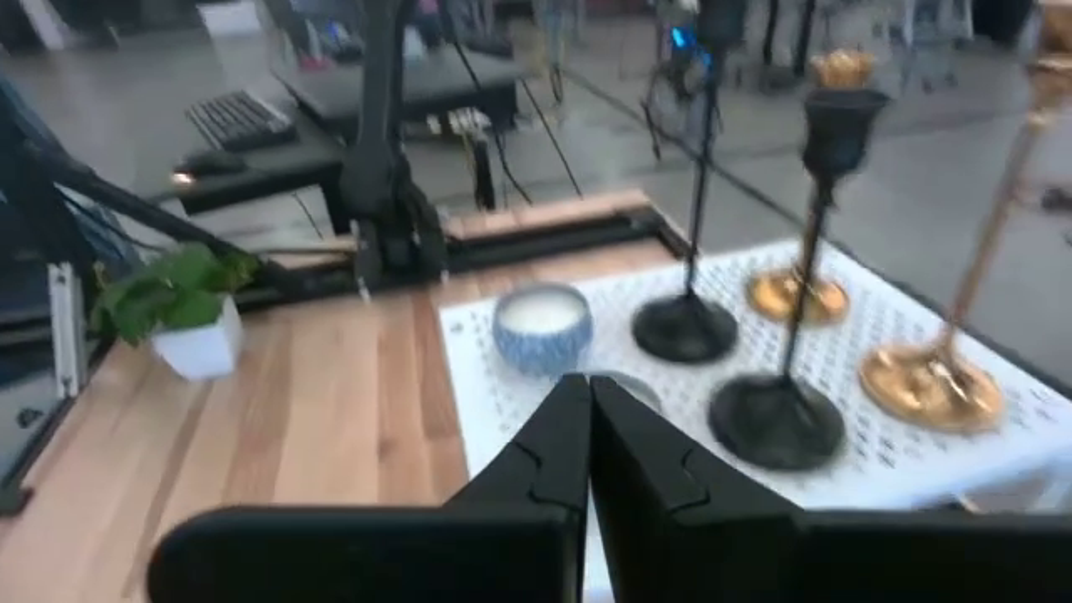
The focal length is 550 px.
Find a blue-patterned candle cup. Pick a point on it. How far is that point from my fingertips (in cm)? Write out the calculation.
Where the fingertips would meet: at (588, 397), depth: about 10.9 cm
Blue-patterned candle cup: at (541, 329), depth: about 32.3 cm
Ahead = object depth - fingertip depth = 32.3 - 10.9 = 21.4 cm
Right of the fingertips: about -0.7 cm
Down from the fingertips: about -0.4 cm
Straight-line distance = sqrt(ahead^2 + right^2 + down^2) = sqrt(21.4^2 + (-0.7)^2 + (-0.4)^2) = 21.4 cm
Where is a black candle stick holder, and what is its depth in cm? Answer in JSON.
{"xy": [776, 421], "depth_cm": 26.9}
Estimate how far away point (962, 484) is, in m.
0.259
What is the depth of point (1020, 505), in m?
0.316
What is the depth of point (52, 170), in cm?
55.6
